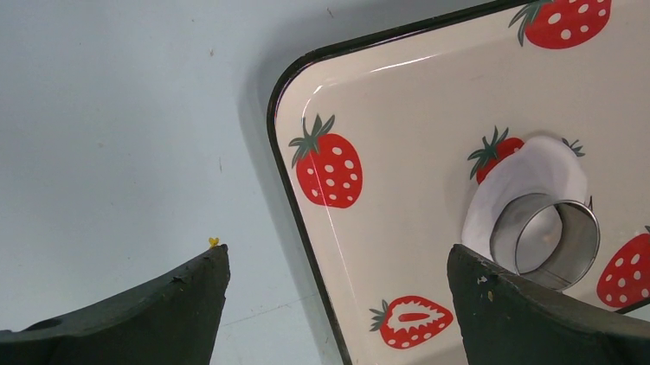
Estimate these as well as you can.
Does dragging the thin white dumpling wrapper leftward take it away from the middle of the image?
No.
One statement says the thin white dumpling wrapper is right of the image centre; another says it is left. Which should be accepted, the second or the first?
The first.
